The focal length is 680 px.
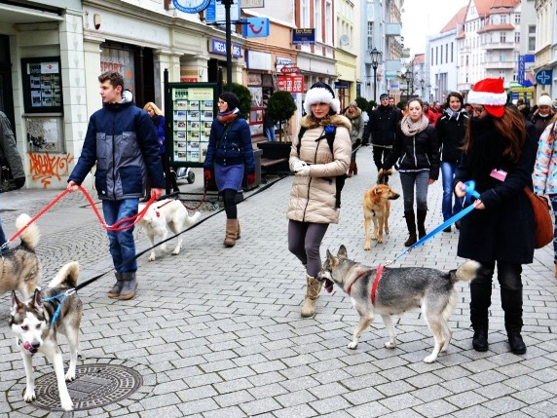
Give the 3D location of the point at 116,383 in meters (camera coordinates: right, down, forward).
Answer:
(-1.06, 1.14, 4.43)

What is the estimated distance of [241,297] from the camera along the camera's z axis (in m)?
6.42

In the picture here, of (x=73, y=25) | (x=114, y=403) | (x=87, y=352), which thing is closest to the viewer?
(x=114, y=403)

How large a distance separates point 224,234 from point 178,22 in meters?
10.9

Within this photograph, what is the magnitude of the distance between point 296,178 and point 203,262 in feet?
8.07

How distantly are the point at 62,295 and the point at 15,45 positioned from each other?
38.6ft

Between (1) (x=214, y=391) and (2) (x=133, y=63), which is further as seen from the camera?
(2) (x=133, y=63)

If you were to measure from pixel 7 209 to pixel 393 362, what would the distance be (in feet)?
30.5

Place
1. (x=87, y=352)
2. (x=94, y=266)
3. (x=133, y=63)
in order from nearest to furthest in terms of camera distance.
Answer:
(x=87, y=352) → (x=94, y=266) → (x=133, y=63)

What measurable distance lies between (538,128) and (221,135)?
5.65 metres

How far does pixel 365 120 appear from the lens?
1229 inches

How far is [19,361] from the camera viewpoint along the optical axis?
15.9ft

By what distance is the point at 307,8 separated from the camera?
35.5 meters

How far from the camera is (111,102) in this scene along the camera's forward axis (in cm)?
619

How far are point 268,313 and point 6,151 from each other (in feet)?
10.3

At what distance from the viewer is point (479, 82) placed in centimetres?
462

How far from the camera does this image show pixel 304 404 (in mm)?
4091

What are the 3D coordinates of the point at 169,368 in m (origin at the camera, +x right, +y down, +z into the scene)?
(-0.75, 1.10, 4.67)

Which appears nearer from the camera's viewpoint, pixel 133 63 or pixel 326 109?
pixel 326 109

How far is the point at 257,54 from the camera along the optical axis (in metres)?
27.6

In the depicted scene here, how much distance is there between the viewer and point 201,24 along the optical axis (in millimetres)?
20427

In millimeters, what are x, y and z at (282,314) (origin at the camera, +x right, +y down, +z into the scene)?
(38, 918, 5906)

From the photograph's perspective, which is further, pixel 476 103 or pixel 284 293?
pixel 284 293
